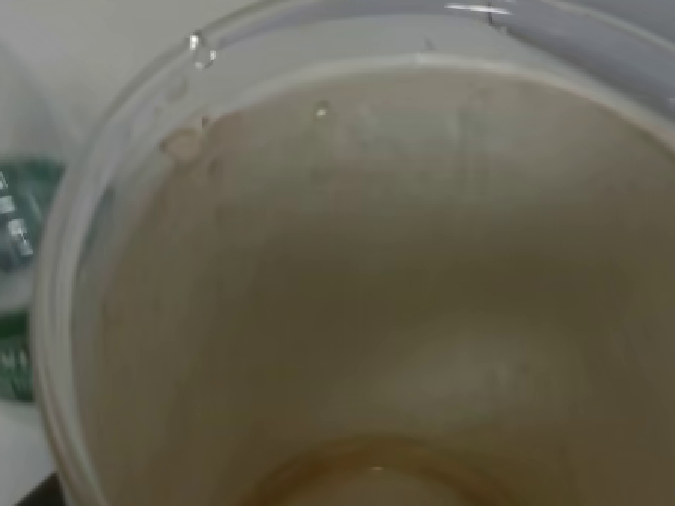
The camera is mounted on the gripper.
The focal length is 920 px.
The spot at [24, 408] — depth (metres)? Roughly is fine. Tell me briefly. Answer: The camera is separated from the spot at [24, 408] by 0.33 metres.
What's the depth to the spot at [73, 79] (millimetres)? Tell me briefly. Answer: The range from the camera to the spot at [73, 79] is 471 millimetres.
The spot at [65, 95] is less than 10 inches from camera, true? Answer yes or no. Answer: No
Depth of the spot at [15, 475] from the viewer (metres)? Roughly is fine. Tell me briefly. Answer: The distance from the camera to the spot at [15, 475] is 0.33 metres.
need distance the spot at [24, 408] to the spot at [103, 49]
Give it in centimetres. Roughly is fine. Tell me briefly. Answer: The spot at [103, 49] lies at a distance from the spot at [24, 408] of about 22 centimetres.
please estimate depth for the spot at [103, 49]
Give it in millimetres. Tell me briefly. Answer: The spot at [103, 49] lies at roughly 488 millimetres from the camera.
